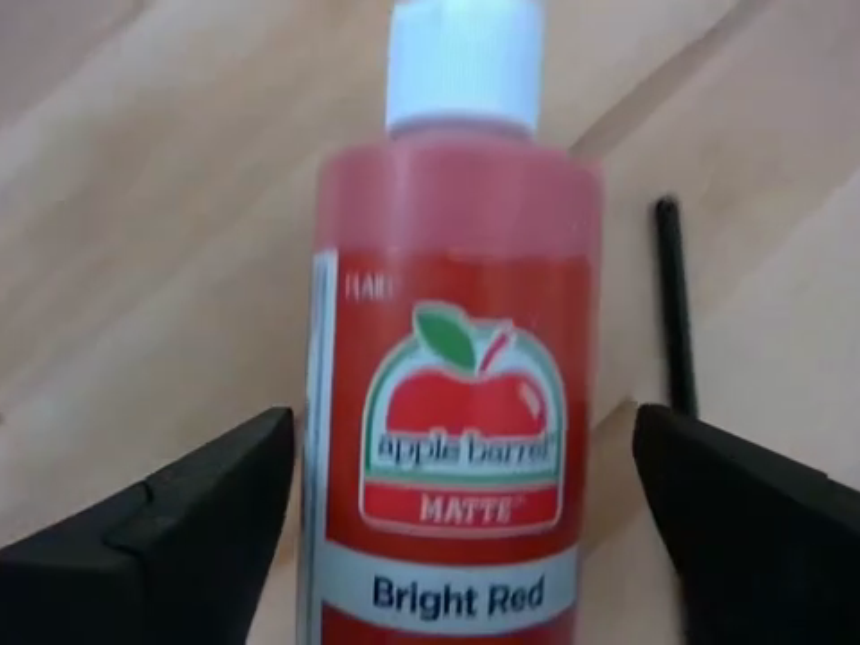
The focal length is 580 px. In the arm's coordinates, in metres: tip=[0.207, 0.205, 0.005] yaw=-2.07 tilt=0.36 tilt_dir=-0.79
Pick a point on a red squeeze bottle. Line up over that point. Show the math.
Red squeeze bottle: pixel (457, 208)
Going straight down, the gripper lands at: (467, 429)
Error right in the image ~ -0.006 m
Error up in the image ~ 0.036 m
Image right, in the arm's axes = (cos(yaw), sin(yaw)) = (cos(-2.07), sin(-2.07)) = (-0.479, -0.878)
Image up, in the arm's axes = (-sin(yaw), cos(yaw)) = (0.878, -0.479)
Move = error right * image right + error up * image up = -0.006 * (-0.479, -0.878) + 0.036 * (0.878, -0.479) = (0.034, -0.012) m
Goal = tip + move = (0.207, 0.205) + (0.034, -0.012) = (0.241, 0.193) m
Distance to move = sqrt(0.034**2 + (-0.012)**2) = 0.036 m
Lined up already (within 0.02 m)? 0.036 >= 0.02, so no
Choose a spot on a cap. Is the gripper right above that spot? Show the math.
Cap: pixel (466, 47)
Going straight down, the gripper lands at: (467, 429)
Error right in the image ~ -0.003 m
Error up in the image ~ 0.063 m
Image right, in the arm's axes = (cos(yaw), sin(yaw)) = (cos(-2.07), sin(-2.07)) = (-0.479, -0.878)
Image up, in the arm's axes = (-sin(yaw), cos(yaw)) = (0.878, -0.479)
Move = error right * image right + error up * image up = -0.003 * (-0.479, -0.878) + 0.063 * (0.878, -0.479) = (0.057, -0.028) m
Goal = tip + move = (0.207, 0.205) + (0.057, -0.028) = (0.264, 0.177) m
Distance to move = sqrt(0.057**2 + (-0.028)**2) = 0.064 m
Lined up (within 0.02 m)? 0.064 >= 0.02, so no
